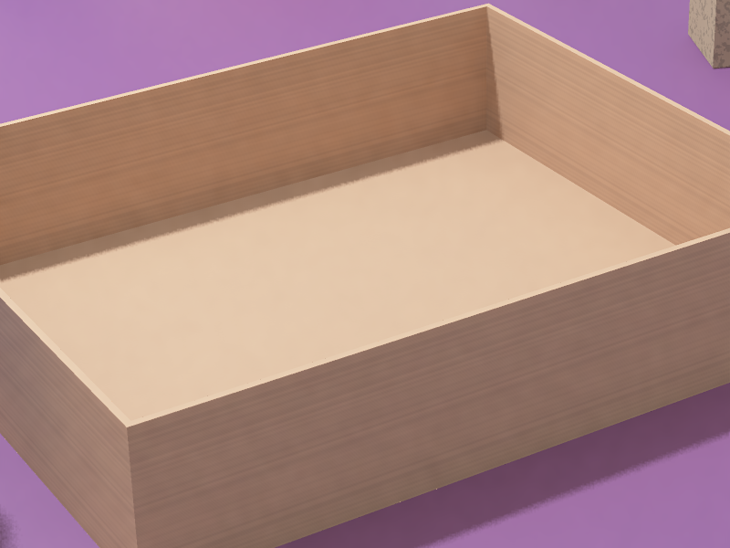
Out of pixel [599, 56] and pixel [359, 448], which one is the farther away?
pixel [599, 56]

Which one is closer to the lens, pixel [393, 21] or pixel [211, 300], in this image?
pixel [211, 300]

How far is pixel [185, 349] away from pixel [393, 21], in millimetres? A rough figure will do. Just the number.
359

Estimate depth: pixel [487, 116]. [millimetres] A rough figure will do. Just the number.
1012

